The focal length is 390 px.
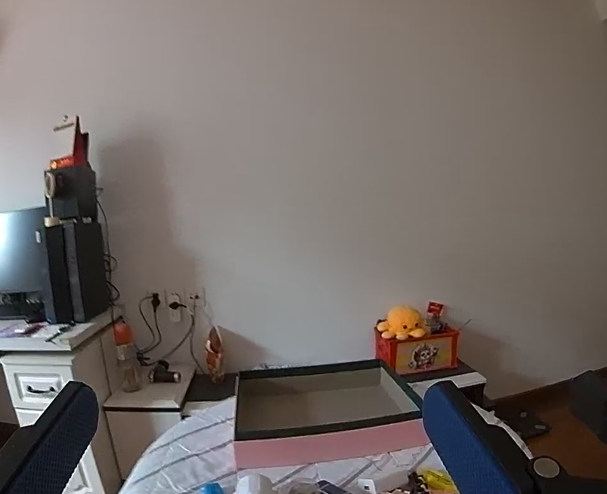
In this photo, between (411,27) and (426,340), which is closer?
(426,340)

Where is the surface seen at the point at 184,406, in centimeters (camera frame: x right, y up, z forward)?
(-42.0, -57.5, 128.9)

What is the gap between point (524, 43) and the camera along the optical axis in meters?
1.800

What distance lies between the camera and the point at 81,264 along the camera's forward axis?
4.060 ft

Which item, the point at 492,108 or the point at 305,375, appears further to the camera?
the point at 492,108

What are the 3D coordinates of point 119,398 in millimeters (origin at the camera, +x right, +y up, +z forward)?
(-667, -556, 1250)

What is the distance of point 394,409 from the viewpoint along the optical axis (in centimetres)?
62.0

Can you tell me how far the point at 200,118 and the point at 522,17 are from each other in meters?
1.976

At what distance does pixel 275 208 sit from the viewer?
5.344ft

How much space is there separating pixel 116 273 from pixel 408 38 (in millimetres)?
1758

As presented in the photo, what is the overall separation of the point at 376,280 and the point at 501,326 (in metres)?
0.742

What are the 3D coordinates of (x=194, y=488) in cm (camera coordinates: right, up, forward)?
(-12.9, -30.1, 40.9)

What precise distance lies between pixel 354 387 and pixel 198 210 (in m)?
1.100

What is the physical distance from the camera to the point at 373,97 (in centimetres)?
168.2

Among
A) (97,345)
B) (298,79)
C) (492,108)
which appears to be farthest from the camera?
(492,108)

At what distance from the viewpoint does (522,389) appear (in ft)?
6.037

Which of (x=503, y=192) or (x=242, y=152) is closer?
(x=242, y=152)

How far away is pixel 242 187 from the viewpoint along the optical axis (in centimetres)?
160.9

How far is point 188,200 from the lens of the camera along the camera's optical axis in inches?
62.14

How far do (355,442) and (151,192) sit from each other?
1.377 metres

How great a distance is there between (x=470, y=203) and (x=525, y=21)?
128.0 centimetres

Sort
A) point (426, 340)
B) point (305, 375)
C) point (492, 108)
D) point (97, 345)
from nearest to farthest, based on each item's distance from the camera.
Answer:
point (305, 375) → point (97, 345) → point (426, 340) → point (492, 108)

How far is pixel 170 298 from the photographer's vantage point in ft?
5.175
